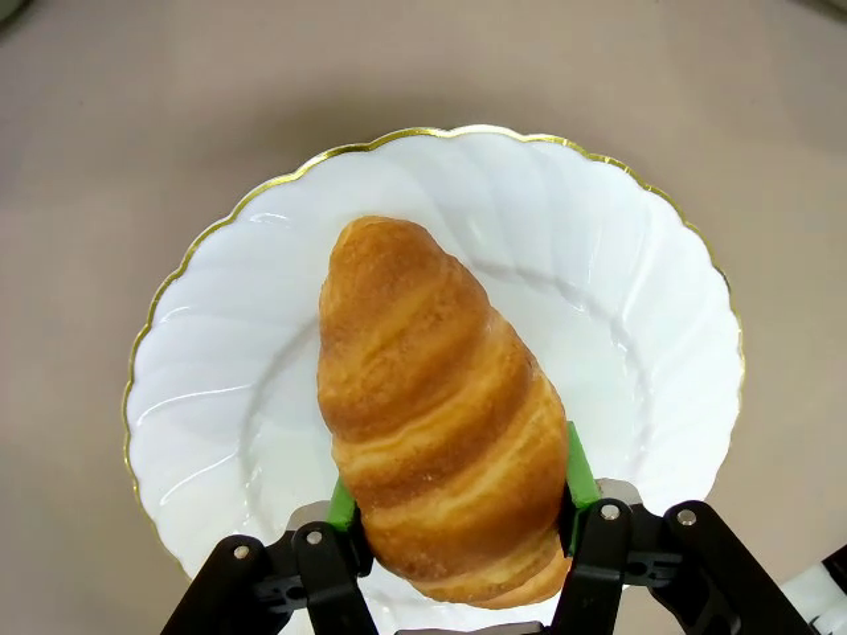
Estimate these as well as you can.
Q: How wide do my fingers need to spread to hold the bread at (437, 410) in centimetres? No need to be exact.
A: About 6 cm.
Q: Depth reading at the round white plate at (622, 291) in centimetres? No need to be exact.
A: About 14 cm.
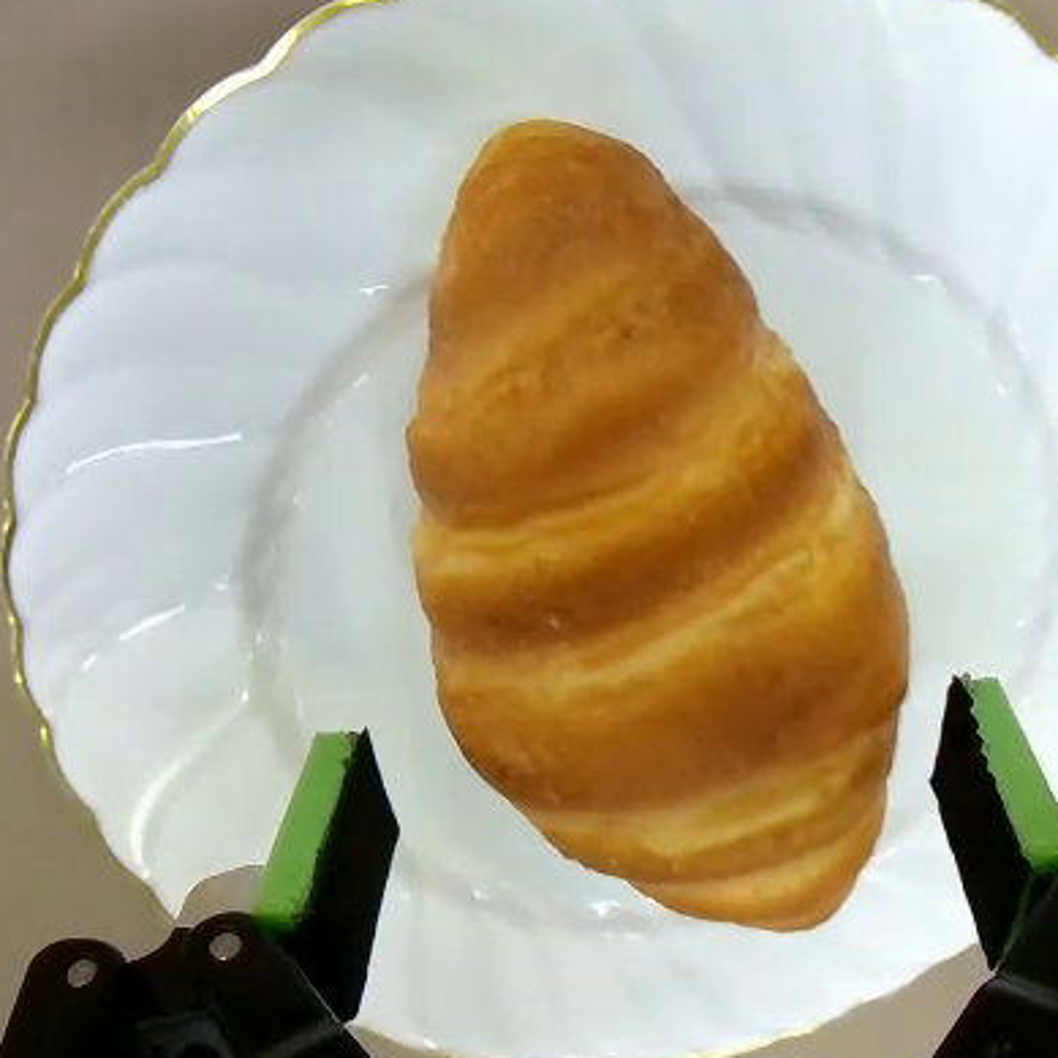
Q: Depth reading at the bread at (645, 529) in centimetres? No need to be exact.
A: About 12 cm.
